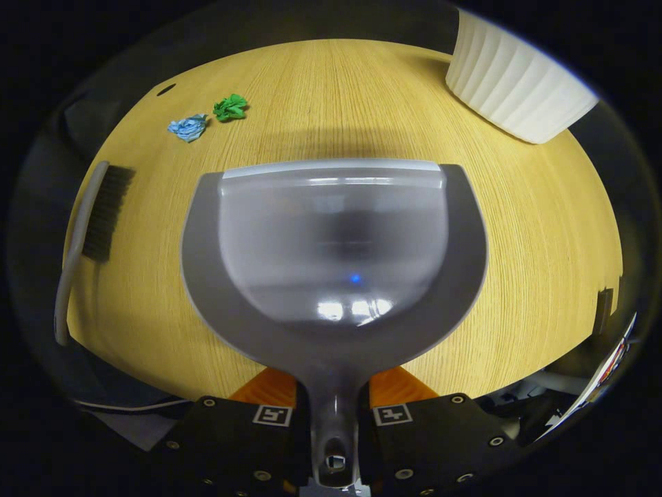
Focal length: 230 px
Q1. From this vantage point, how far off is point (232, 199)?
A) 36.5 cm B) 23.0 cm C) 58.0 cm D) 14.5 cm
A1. D

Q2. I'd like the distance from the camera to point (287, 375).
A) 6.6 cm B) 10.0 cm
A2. B

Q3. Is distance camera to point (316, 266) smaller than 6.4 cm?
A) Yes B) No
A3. B

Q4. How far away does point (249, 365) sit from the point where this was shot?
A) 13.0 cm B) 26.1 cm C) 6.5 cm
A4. A

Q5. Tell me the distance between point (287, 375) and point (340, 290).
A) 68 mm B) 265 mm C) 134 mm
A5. A

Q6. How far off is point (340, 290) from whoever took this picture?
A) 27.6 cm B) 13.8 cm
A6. B

